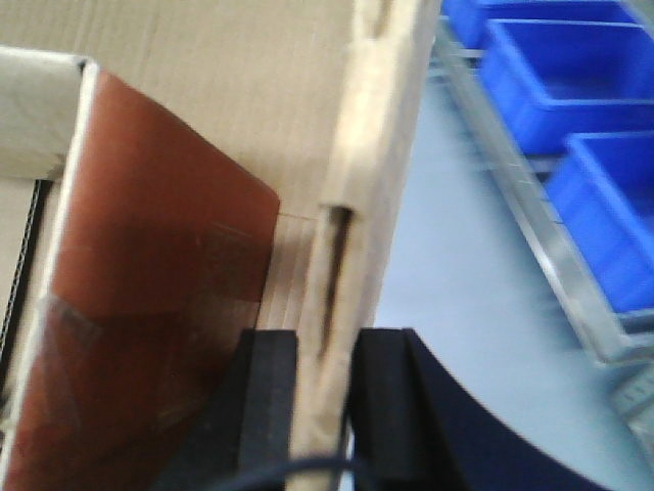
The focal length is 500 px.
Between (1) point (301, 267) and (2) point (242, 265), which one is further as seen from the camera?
(1) point (301, 267)

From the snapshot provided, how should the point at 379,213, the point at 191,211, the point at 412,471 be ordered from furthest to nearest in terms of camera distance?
the point at 191,211, the point at 379,213, the point at 412,471

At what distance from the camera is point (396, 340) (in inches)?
3.94

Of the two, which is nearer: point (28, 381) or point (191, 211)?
point (28, 381)

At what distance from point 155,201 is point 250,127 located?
146 millimetres

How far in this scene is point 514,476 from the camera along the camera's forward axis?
63 mm

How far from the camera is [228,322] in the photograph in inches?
8.15

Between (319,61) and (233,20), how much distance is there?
0.05 metres

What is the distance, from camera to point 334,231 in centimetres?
8.6

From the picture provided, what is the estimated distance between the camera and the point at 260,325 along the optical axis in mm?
255

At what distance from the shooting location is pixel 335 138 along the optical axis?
85 mm

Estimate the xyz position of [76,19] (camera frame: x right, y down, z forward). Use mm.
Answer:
(-137, -114, 277)

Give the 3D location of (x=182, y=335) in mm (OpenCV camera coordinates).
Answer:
(-48, 35, 169)

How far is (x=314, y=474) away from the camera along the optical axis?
0.236ft

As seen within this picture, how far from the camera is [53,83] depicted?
13.1 cm

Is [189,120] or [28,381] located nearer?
[28,381]

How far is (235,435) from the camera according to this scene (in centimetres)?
7.5

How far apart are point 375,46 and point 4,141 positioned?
0.478ft

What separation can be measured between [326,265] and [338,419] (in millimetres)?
26

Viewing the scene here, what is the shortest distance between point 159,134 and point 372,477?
10.0 cm

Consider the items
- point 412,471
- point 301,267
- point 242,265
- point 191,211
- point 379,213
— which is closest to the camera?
point 412,471

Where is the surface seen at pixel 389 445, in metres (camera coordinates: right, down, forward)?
(0.009, 0.033, 0.077)
